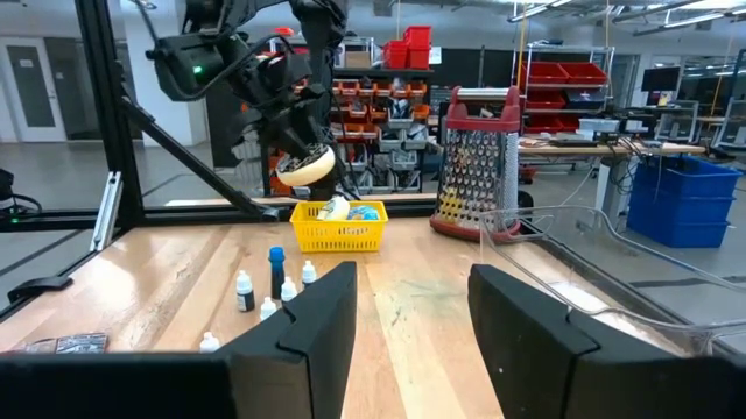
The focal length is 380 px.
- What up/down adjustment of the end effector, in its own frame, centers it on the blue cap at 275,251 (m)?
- 0.151 meters down
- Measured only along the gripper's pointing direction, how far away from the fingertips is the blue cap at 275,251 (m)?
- 0.314 meters
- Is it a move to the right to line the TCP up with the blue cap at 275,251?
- no
